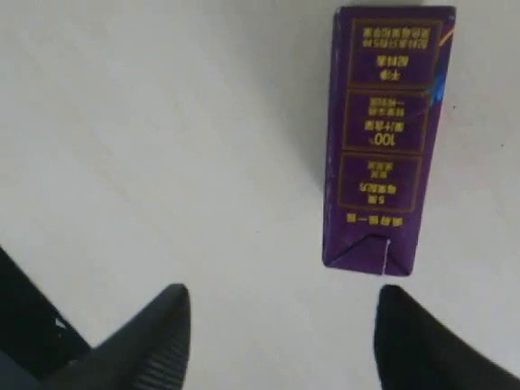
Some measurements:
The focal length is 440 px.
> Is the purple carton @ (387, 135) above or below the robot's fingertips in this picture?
above
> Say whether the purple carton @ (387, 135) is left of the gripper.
no
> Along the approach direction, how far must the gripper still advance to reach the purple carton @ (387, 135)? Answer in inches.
1.4 inches
